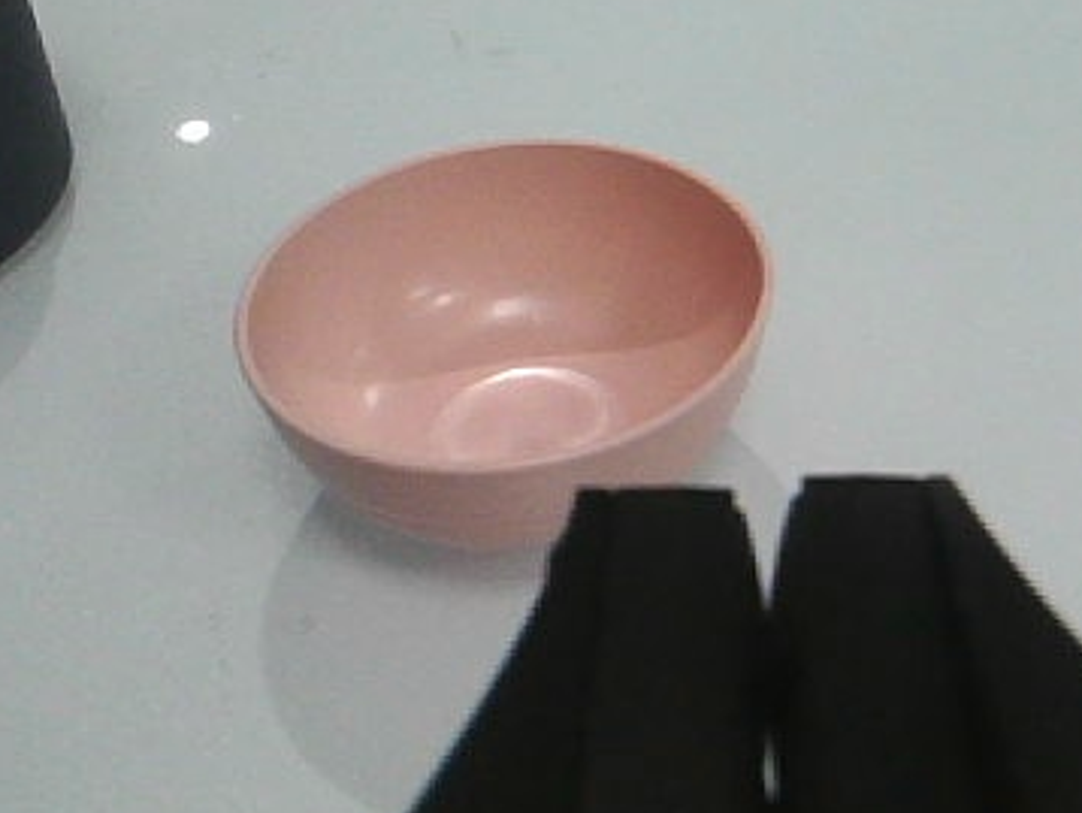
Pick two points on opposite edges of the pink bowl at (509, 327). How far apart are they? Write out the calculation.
Actual size ≈ 13.2 cm
Edge pixels: (288, 438), (751, 223)
Size in pixels = √((751 - 288)² + (438 - 223)²) = 510 px
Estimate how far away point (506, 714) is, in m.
0.084
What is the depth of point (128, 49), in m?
0.602
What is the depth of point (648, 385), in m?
0.421
